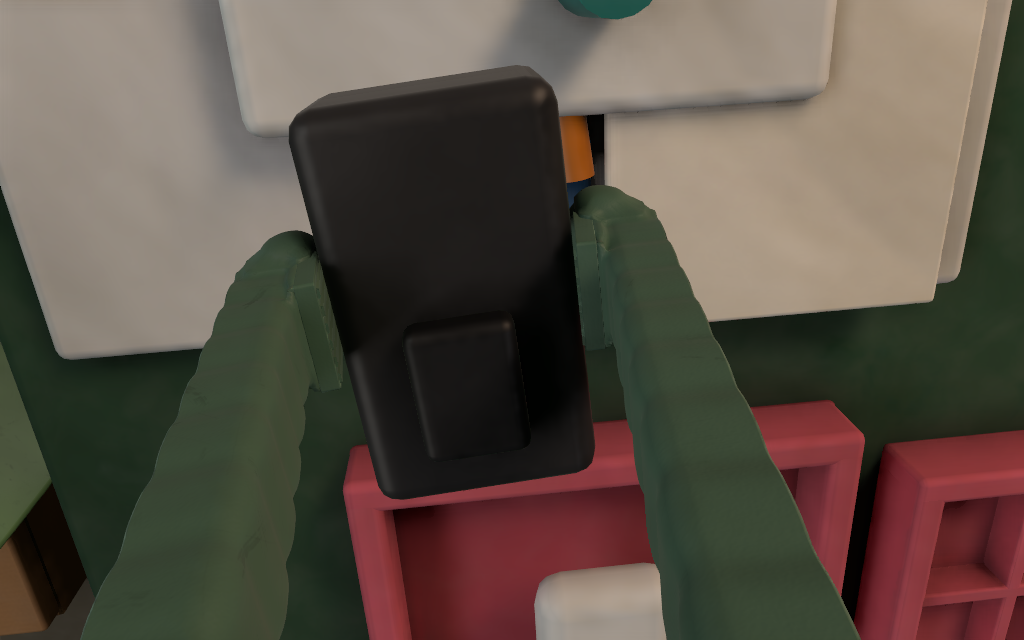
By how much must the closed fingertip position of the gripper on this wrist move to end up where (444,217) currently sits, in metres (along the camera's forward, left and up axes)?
(-0.027, 0.001, 0.014)

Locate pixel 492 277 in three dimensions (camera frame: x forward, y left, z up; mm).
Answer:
(214, 6, 12)

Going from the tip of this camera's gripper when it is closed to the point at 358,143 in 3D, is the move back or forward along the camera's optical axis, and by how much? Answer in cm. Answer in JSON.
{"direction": "back", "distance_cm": 3.6}

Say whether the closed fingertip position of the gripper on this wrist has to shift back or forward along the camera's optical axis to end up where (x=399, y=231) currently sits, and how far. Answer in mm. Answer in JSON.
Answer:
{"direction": "back", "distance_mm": 26}

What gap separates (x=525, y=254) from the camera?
0.21m

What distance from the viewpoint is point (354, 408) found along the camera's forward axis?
1.898ft

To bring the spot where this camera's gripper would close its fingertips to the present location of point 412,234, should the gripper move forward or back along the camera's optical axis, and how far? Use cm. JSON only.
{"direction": "back", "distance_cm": 2.5}

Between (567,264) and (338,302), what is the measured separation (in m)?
0.07

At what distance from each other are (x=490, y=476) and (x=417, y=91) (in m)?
0.12

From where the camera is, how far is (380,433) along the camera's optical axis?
0.763 ft

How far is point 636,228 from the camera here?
20.5cm

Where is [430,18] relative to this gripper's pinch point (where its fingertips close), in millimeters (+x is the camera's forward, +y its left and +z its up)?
(183, 28, 156)

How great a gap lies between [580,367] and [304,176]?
0.327ft

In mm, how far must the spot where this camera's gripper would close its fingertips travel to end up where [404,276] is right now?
24

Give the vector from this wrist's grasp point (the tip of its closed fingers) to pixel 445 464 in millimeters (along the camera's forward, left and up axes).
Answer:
(6, 3, -61)

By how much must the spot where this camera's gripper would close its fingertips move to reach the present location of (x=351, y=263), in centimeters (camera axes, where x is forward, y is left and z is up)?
(-2.3, 2.7, 0.2)

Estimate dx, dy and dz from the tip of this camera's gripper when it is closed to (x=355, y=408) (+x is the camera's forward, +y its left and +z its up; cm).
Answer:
(34.6, 10.5, -8.4)

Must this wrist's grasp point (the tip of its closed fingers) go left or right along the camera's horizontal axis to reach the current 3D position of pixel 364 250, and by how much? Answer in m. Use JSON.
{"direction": "left", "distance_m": 0.023}

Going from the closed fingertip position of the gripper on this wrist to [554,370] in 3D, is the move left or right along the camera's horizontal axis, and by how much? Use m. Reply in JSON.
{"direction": "right", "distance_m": 0.032}

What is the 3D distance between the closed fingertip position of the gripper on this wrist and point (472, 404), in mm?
43
